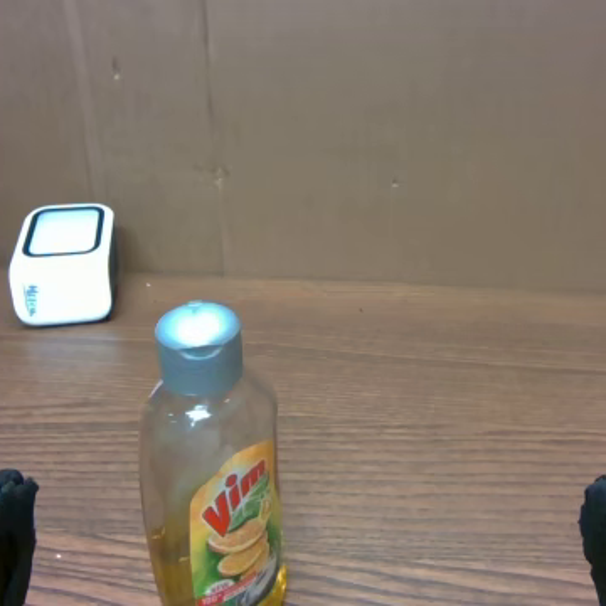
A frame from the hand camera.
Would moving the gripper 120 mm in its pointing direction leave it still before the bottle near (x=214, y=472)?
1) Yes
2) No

2

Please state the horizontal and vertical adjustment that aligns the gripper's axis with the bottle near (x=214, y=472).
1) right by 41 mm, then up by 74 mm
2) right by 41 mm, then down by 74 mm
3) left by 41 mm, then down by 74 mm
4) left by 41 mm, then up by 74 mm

3

